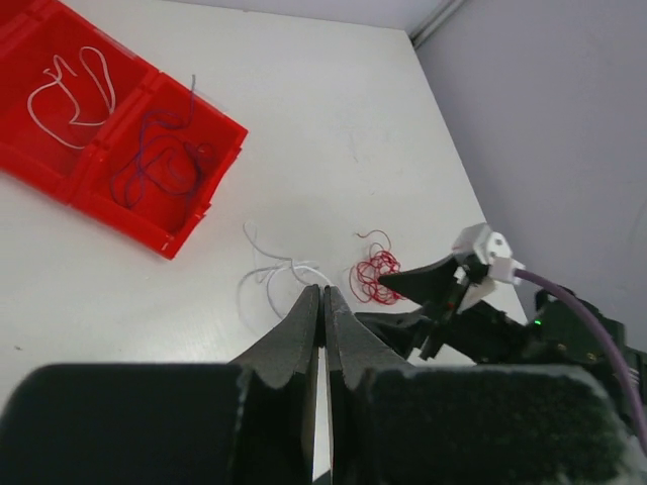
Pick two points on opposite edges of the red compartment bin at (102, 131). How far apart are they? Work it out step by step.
Real span ≈ 18.0 cm
Opposite edges: (51, 195), (135, 56)
Span in the image = √((135 - 51)² + (195 - 56)²) = 162 px
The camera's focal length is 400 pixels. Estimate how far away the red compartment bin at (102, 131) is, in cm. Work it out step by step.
Distance = focal length · real span / span in the image = 400 · 18.0 / 162 = 44.4 cm
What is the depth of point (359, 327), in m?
0.101
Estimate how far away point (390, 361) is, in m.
0.079
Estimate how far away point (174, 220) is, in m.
0.492
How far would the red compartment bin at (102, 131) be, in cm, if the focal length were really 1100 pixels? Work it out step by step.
Distance = focal length · real span / span in the image = 1100 · 18.0 / 162 = 122.2 cm
